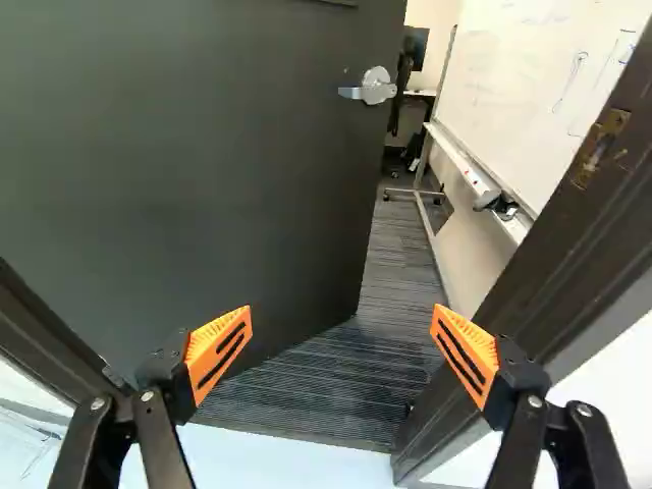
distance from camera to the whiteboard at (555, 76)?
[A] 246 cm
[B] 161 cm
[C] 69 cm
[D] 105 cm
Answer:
C
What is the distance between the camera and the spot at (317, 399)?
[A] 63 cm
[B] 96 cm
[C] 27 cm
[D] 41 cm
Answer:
B
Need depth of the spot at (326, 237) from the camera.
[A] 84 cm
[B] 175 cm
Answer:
A
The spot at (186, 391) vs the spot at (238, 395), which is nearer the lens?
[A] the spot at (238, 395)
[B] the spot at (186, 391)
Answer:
B
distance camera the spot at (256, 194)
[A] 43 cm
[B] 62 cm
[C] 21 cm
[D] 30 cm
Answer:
B
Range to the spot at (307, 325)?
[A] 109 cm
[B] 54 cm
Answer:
A
